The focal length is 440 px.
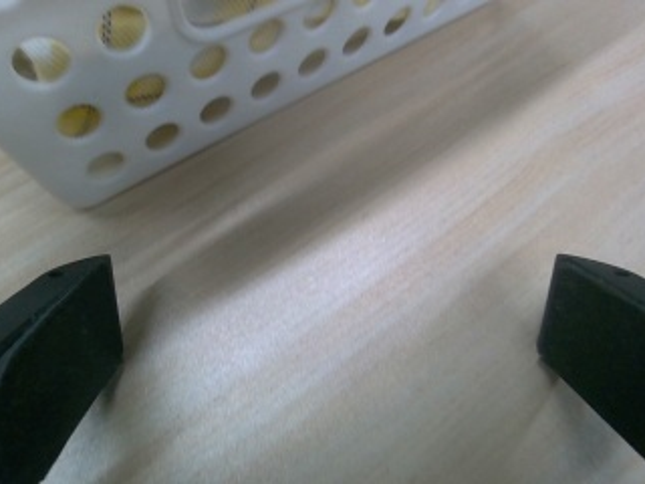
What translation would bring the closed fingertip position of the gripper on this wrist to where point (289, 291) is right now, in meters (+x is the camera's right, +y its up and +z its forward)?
(-0.009, -0.005, -0.010)

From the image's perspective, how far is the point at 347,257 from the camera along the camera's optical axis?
10.8 cm

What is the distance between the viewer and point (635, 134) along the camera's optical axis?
5.14 inches

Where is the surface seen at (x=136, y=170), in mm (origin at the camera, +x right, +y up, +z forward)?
(-44, 17, 100)

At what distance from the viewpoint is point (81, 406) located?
0.228 feet

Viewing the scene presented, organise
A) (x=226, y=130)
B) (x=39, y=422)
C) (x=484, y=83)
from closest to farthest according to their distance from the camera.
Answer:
1. (x=39, y=422)
2. (x=226, y=130)
3. (x=484, y=83)

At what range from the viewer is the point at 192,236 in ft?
0.350

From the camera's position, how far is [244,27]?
0.085m

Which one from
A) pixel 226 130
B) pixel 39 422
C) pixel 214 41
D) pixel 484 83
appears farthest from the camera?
pixel 484 83

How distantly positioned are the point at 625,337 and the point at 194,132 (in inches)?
3.68

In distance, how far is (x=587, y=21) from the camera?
149mm

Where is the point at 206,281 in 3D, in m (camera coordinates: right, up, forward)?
(-0.028, -0.009, 0.102)

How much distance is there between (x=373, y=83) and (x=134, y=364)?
101 millimetres

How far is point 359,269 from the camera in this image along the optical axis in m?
0.107

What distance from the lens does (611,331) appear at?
7.4 cm

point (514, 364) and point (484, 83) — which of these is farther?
point (484, 83)

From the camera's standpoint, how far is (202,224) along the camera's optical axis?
10.8cm

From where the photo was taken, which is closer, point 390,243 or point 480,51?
point 390,243

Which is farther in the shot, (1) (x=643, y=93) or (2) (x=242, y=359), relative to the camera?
(1) (x=643, y=93)

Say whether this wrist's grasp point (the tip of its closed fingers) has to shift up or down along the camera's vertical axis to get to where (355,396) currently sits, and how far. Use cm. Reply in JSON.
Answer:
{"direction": "down", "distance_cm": 2.7}

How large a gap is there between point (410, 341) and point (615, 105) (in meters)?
0.096

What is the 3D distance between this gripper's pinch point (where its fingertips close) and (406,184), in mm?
31

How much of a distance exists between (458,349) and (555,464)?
0.029m

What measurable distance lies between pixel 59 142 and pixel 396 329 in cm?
8.1

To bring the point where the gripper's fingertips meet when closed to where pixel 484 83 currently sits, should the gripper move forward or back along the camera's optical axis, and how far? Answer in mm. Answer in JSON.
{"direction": "forward", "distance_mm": 22}

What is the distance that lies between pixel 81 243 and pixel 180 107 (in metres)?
0.043

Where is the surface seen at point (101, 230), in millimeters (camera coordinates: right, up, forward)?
(-56, 3, 105)
